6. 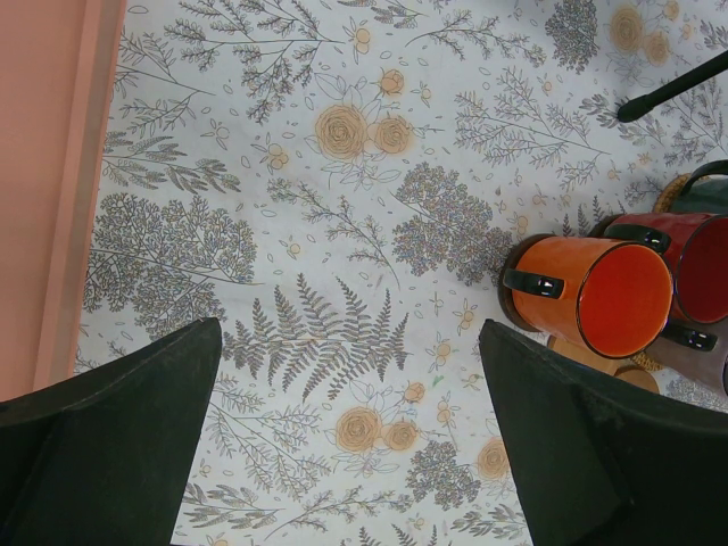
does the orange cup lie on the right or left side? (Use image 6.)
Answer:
right
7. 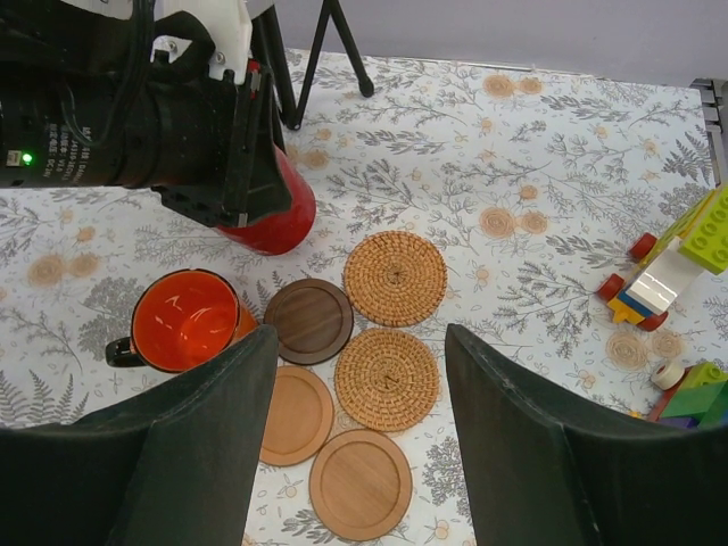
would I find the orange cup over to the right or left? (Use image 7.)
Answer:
left
